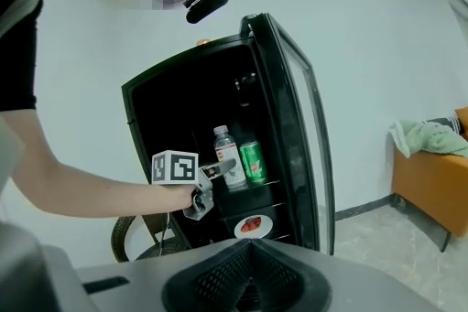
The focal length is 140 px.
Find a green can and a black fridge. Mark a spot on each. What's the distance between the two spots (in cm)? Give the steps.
Green can: pixel (252, 157), depth ≈ 38.3 cm
Black fridge: pixel (252, 82), depth ≈ 29.4 cm
Gap in the image plane ≈ 17.0 cm
Depth gap = 38.3 − 29.4 = 8.9 cm
Straight-line distance = √(gap in the image plane² + depth gap²) = √(17.0² + 8.9²) = 19.2 cm
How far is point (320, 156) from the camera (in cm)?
54.4
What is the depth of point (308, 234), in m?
0.32
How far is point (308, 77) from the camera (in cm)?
45.5
